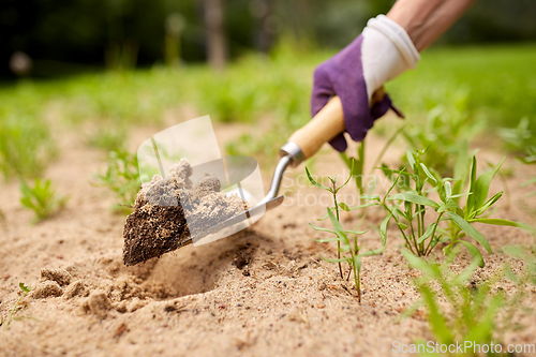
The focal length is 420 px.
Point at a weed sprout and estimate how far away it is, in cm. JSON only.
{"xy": [342, 235], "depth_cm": 38.9}
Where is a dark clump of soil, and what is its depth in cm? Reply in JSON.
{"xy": [174, 213], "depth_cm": 45.1}
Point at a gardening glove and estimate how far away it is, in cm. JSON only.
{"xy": [363, 76], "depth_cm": 52.1}
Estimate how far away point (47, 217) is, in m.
0.624
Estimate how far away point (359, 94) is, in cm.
51.9
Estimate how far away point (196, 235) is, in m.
0.448
